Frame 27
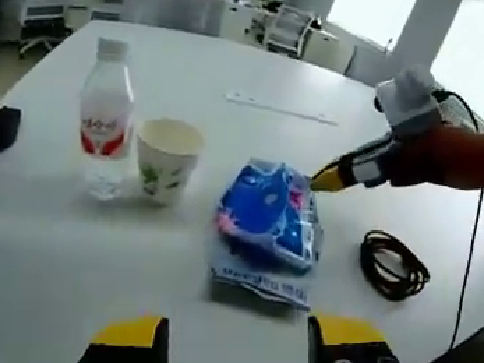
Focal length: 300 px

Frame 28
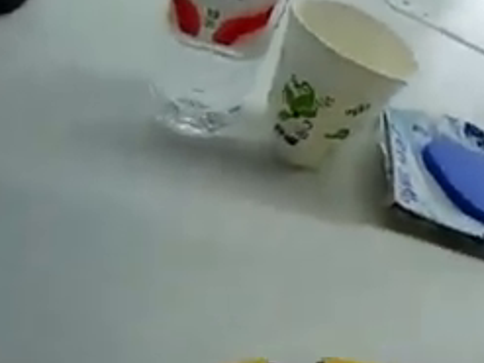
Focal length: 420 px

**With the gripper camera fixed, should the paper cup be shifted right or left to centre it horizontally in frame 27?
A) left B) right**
B)

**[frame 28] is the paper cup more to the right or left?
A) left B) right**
B)

